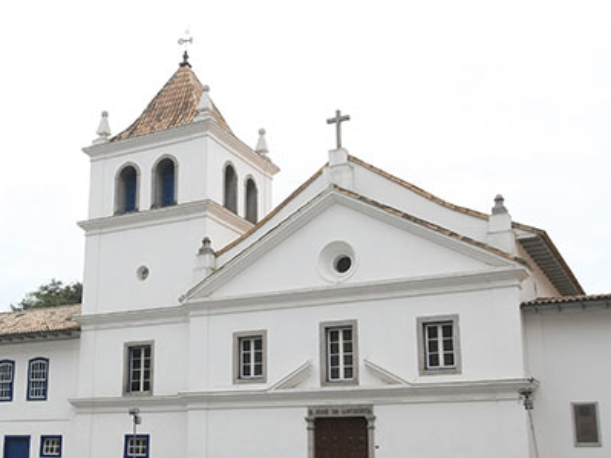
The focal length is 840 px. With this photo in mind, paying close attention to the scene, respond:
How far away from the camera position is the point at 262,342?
25.5 m

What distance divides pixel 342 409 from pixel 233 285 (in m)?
5.34

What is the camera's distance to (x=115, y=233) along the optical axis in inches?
1164

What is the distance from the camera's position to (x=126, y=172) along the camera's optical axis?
30.5m

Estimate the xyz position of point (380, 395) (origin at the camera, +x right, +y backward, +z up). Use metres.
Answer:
(2.07, -23.42, -4.66)

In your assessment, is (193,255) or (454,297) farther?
(193,255)

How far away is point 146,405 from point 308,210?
8.56 meters

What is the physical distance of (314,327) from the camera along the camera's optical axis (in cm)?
2475

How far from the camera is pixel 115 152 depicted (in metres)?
30.5

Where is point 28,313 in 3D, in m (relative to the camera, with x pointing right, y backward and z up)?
(-11.56, -33.88, -3.50)

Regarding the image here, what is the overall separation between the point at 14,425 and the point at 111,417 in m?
4.51

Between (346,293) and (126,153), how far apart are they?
10.7 m

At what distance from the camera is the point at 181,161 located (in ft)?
95.7

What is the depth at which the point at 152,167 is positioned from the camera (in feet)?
97.5

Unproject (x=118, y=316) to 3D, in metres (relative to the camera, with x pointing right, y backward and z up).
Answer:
(-6.49, -28.51, -3.03)

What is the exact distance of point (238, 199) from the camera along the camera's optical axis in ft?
100

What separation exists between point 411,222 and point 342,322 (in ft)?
11.4

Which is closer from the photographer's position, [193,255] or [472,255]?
[472,255]

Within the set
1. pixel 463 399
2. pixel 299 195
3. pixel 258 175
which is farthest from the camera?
pixel 258 175

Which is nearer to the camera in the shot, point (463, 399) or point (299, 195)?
point (463, 399)

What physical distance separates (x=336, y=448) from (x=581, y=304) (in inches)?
304

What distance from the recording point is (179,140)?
29302 millimetres

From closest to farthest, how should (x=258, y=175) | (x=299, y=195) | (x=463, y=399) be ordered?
1. (x=463, y=399)
2. (x=299, y=195)
3. (x=258, y=175)
